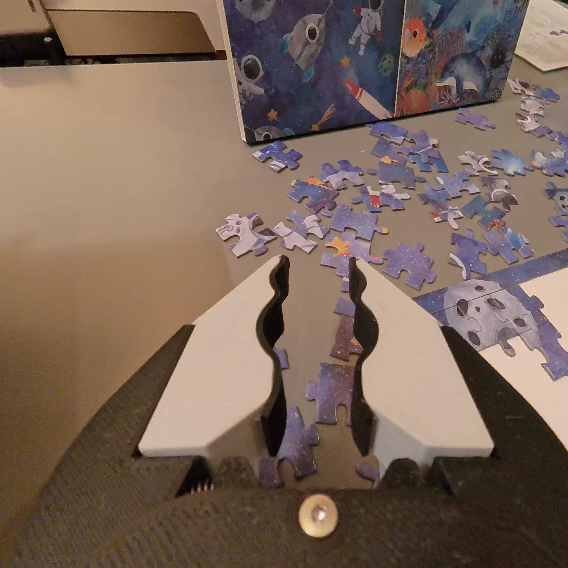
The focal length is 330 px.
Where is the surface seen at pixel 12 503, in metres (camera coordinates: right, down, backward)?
(-0.107, 0.088, -0.143)

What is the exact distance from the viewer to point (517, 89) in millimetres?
367

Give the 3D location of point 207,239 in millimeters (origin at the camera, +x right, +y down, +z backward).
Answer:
(-47, -29, -223)

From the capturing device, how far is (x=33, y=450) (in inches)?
6.06

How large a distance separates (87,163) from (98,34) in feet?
0.657

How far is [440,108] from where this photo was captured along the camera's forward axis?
1.066 feet

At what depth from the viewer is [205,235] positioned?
0.734 ft

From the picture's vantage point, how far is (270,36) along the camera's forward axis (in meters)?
0.239

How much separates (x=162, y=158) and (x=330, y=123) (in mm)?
143

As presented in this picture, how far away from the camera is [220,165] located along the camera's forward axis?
263mm

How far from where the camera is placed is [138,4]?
1.349 feet

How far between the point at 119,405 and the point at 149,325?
11.8 centimetres

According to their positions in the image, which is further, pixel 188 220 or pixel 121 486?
pixel 188 220

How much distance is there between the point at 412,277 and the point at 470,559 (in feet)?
0.607

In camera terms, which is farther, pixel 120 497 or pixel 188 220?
pixel 188 220

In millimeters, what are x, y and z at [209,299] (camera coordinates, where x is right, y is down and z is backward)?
(-41, 9, -198)

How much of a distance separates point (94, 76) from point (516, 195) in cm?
38.6

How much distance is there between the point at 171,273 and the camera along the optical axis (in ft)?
0.677

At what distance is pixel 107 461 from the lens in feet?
0.212

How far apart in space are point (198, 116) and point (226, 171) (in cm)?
7.5
